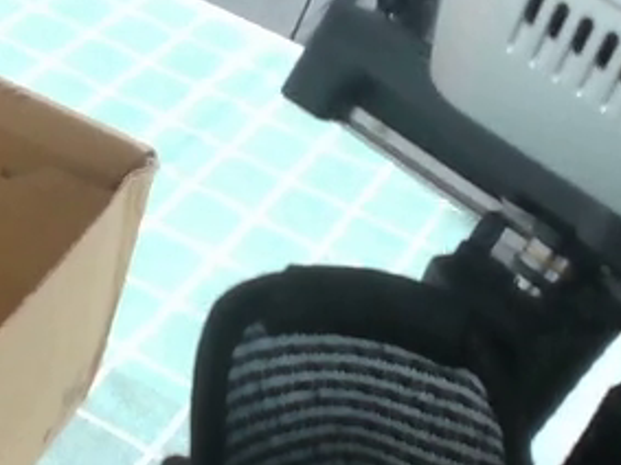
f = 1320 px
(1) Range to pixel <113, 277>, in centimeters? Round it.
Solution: 49 centimeters.
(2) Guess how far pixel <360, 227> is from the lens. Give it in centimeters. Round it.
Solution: 71 centimeters.
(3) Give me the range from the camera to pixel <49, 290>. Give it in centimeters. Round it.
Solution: 41 centimeters.
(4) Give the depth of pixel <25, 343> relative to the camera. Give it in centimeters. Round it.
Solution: 41 centimeters.
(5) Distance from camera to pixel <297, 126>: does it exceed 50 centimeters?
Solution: Yes.
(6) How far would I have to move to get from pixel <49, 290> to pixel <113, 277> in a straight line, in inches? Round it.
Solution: 3 inches.
